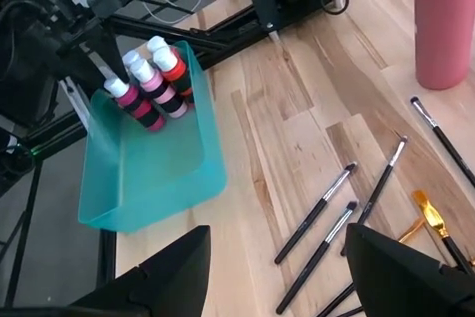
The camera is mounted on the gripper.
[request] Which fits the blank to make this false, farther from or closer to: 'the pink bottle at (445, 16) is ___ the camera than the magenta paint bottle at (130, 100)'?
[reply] farther from
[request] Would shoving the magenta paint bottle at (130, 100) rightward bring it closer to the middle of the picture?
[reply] yes
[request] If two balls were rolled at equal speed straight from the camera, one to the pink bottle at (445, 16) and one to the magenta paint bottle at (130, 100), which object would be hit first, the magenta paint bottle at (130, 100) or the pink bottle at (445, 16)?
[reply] the pink bottle
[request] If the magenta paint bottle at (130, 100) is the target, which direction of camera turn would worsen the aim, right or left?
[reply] right
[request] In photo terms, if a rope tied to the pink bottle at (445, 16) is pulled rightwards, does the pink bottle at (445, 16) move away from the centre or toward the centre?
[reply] away from the centre
